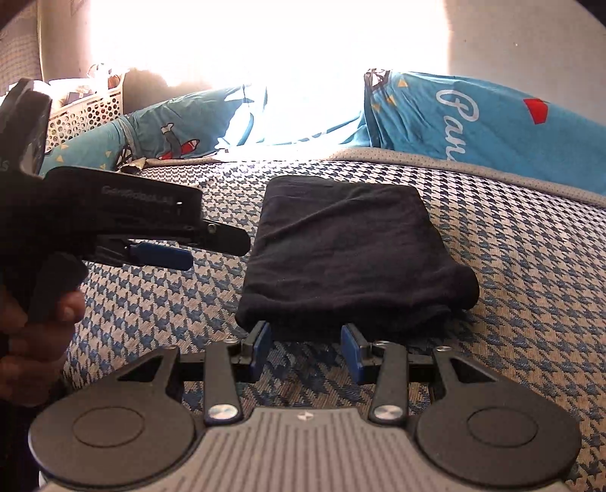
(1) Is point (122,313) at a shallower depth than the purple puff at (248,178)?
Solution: not in this picture
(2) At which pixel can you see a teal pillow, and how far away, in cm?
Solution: (492,117), 38.2 cm
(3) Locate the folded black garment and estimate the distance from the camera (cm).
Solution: (349,257), 23.5 cm
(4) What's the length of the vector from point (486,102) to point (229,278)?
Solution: approx. 52.6 cm
